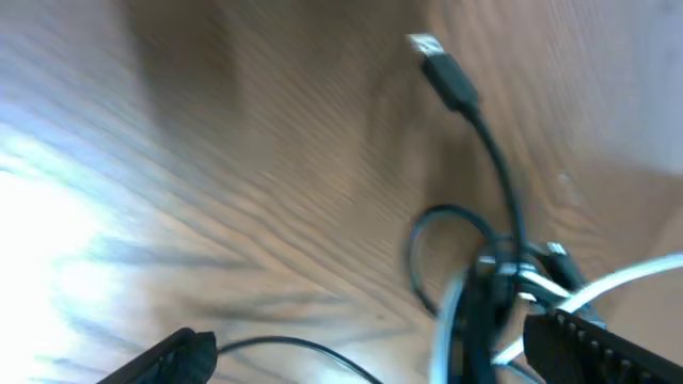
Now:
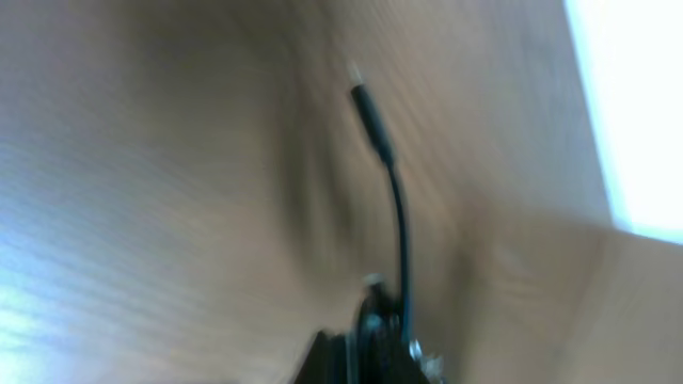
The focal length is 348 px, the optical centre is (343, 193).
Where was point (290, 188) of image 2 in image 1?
[327, 49]
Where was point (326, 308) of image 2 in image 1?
[353, 215]
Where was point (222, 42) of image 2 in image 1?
out of view
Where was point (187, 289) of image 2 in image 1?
[193, 150]
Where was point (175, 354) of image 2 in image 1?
[177, 228]
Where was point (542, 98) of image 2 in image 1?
[636, 16]
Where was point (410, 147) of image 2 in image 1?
[474, 36]
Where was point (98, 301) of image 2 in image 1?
[82, 137]
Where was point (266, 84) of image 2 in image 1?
out of view
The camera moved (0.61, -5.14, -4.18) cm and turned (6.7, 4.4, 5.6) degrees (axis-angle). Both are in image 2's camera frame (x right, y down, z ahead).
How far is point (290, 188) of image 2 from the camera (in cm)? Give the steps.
Match in image 1: (327, 49)
Lens distortion: small
Without the rotation = (327, 49) rotated by (-6.7, -4.4, -5.6) degrees = (290, 97)
Disparity in y = 97 - 188 = -91 px
Pixels from centre = 97 - 193 = -96 px
Depth = (focal length × move down - pixels from centre × move ahead) / disparity = (348 × (-5.14) - (-96) × (-4.18)) / (-91) = (-1788.72 - 401.28) / (-91) = -2190 / (-91) = 24.1 cm
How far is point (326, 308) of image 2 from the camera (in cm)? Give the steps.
Match in image 1: (353, 215)
Lens distortion: small
Without the rotation = (353, 215) rotated by (-6.7, -4.4, -5.6) degrees = (330, 257)
Disparity in y = 257 - 308 = -51 px
Pixels from centre = 257 - 193 = 64 px
Depth = (focal length × move down - pixels from centre × move ahead) / disparity = (348 × (-5.14) - 64 × (-4.18)) / (-51) = (-1788.72 - (-267.52)) / (-51) = -1521.2 / (-51) = 29.8 cm
